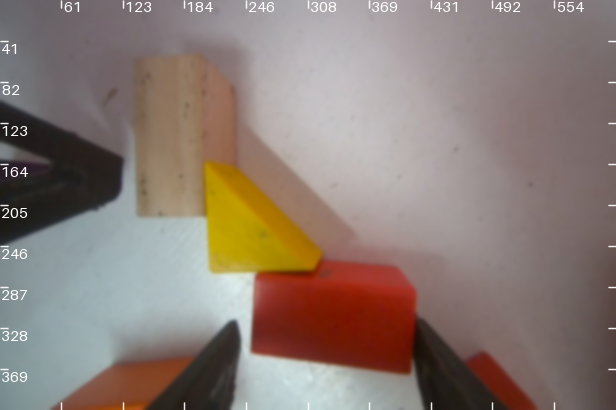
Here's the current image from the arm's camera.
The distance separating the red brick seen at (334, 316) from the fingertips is 0.5 inches.
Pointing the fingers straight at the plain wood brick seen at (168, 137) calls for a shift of 2.5 inches left and 2.6 inches up.
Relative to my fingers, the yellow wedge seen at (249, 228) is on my left.
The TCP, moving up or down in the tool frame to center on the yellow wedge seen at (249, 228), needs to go 1.5 inches up.
